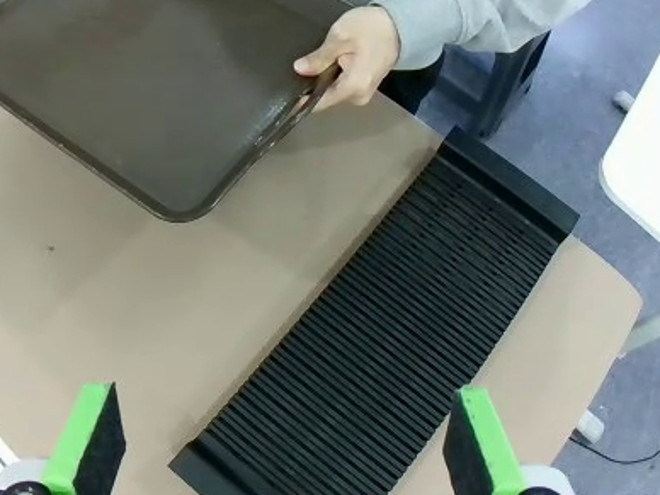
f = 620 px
> Depth of the surface at (614, 300) from the viewer?
0.690 meters.
> how far is the surface at (56, 208) from the surface at (614, 300) in real life
0.669 meters.
> In this image, which is closer: the surface at (140, 364) or the surface at (533, 123)?
The surface at (140, 364).
